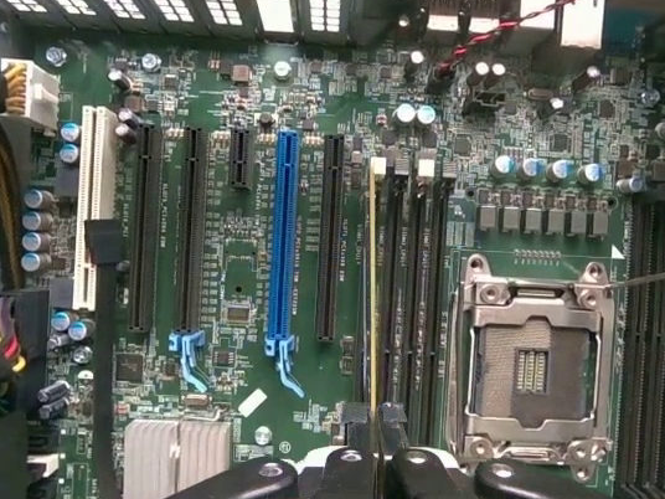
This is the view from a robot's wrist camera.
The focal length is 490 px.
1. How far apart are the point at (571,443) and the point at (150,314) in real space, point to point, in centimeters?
19.8
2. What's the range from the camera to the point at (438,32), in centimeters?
21.0
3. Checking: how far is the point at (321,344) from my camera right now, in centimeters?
22.1
